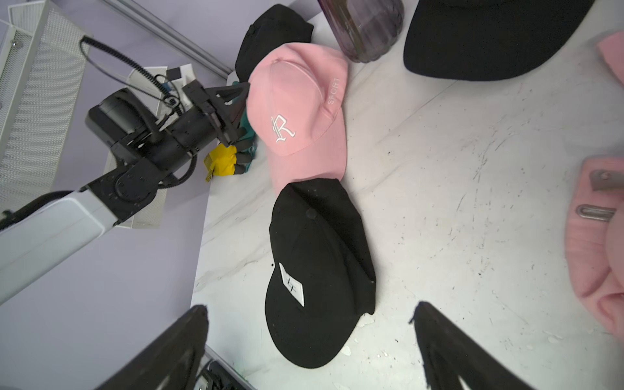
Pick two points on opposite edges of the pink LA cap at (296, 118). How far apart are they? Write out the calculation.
Physical size ≈ 18.5 cm
Endpoints: (248, 117), (343, 119)
Size in pixels = √((343 − 248)² + (119 − 117)²) = 95 px
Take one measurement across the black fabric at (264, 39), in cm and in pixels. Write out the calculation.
Physical size ≈ 16.2 cm
Endpoints: (237, 57), (302, 17)
Size in pixels = √((302 − 237)² + (57 − 17)²) = 76 px
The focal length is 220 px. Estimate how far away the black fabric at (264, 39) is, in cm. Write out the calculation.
Distance = focal length × physical size / size in pixels = 220 × 16.2 / 76 = 46.9 cm
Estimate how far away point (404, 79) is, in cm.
32.6
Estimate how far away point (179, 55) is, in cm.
63.5
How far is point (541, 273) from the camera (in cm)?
20.4
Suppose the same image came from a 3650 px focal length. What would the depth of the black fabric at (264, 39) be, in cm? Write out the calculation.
Distance = focal length × physical size / size in pixels = 3650 × 16.2 / 76 = 778.0 cm
